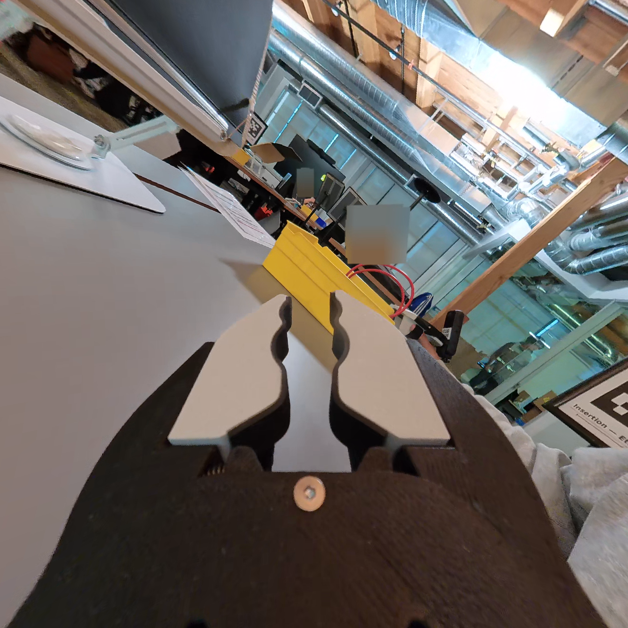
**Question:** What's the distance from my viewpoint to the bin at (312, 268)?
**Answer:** 0.50 m

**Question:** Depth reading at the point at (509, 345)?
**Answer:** 4.79 m

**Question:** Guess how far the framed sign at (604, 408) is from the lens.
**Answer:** 0.68 m

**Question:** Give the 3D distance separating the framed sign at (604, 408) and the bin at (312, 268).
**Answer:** 0.84 m

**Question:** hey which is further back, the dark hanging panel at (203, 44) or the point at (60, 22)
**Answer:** the dark hanging panel at (203, 44)

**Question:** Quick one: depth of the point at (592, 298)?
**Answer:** 3.41 m

